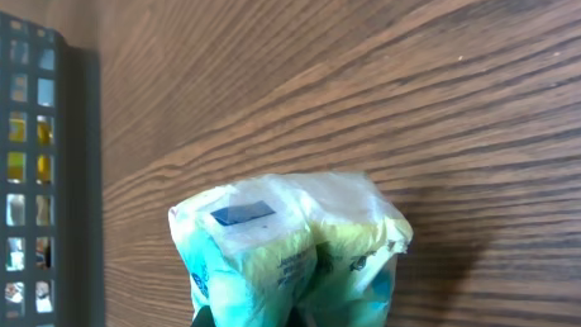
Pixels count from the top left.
Question: Would pixel 113,288 be farther from the viewpoint than pixel 443,186? Answer yes or no.
Answer: Yes.

Question: Estimate the distance from the camera to pixel 452,235.
Answer: 122 mm.

Question: the depth at pixel 481,84?
Answer: 119 mm.

Question: Looking at this photo, what's the depth of pixel 120,217?
Answer: 335 mm.

Question: Distance from pixel 452,235 to pixel 557,12?
Answer: 61 mm.

